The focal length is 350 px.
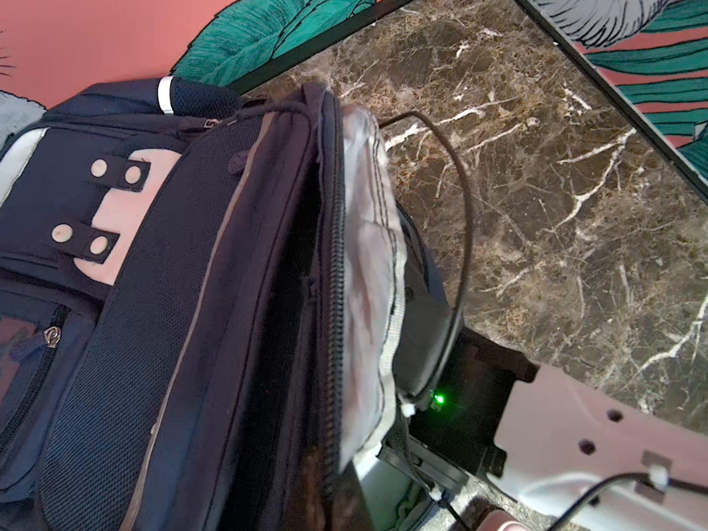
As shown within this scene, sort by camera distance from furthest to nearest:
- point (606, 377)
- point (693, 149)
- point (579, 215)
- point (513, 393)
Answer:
1. point (693, 149)
2. point (579, 215)
3. point (606, 377)
4. point (513, 393)

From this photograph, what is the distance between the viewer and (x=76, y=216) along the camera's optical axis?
25.6 cm

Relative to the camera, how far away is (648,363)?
38.4cm

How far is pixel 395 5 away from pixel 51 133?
0.430 meters

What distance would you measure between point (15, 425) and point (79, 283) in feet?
0.300

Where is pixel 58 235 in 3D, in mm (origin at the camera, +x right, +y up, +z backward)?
(-230, 22, -251)

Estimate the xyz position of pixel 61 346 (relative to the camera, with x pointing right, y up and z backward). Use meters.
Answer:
(-0.200, -0.052, -0.220)

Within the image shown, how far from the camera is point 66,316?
0.743ft

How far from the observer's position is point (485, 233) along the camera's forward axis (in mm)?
398

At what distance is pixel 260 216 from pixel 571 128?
44.5 cm

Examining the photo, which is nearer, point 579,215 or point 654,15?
point 579,215

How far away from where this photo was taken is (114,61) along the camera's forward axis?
320 millimetres

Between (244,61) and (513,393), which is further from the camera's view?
(244,61)

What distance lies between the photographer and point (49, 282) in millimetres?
243

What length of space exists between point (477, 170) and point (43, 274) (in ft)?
1.407

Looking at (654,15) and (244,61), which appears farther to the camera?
(654,15)

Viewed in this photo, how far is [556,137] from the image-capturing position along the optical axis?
443mm

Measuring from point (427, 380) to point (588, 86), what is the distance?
19.38 inches

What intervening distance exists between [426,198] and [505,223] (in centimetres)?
9.1

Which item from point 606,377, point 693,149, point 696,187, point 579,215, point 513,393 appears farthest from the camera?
point 693,149

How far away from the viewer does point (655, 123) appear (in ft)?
1.703

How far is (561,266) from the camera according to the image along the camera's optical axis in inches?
15.71

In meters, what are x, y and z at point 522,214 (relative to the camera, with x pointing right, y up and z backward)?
(0.187, 0.054, -0.409)
